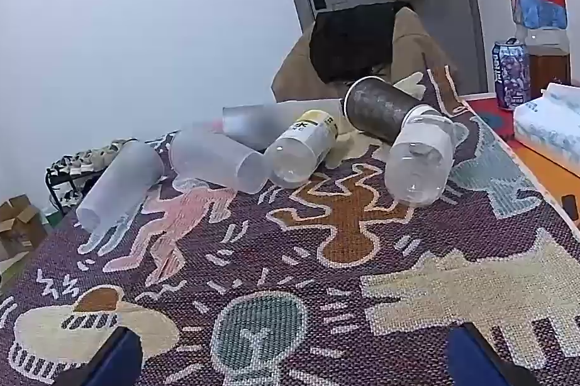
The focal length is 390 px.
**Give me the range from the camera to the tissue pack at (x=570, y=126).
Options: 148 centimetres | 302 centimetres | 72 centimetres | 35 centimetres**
35 centimetres

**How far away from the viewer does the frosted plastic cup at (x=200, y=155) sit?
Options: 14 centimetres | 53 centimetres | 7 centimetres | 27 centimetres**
53 centimetres

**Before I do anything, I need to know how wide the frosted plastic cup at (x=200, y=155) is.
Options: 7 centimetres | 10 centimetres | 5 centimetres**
7 centimetres

